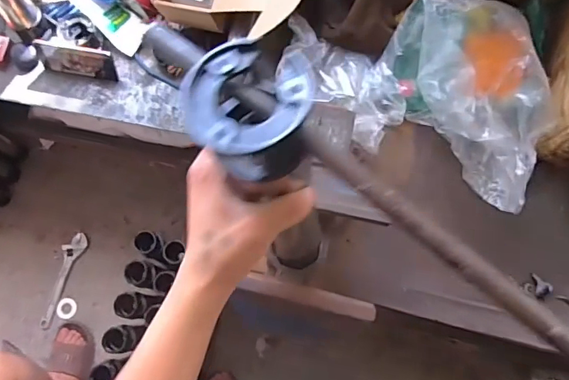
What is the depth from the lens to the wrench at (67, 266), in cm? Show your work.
Edges: (85, 233), (40, 326)
Actual size across the view: about 31.8 cm
Apparent size = sqrt((85 - 40)^2 + (326 - 233)^2) = 103 px
Focal length: about 450 px
Depth = focal length * actual size / apparent size = 450 * 31.8 / 103 = 138.9 cm
